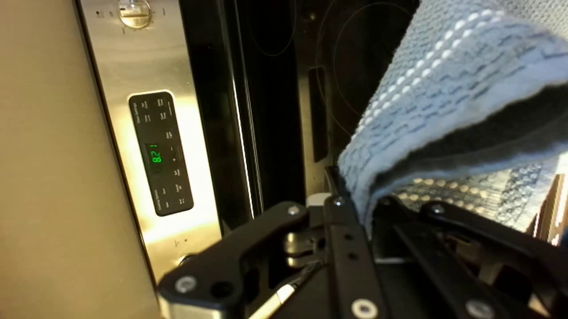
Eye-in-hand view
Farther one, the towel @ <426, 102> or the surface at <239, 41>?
surface at <239, 41>
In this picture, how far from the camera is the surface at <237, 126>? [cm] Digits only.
74.3
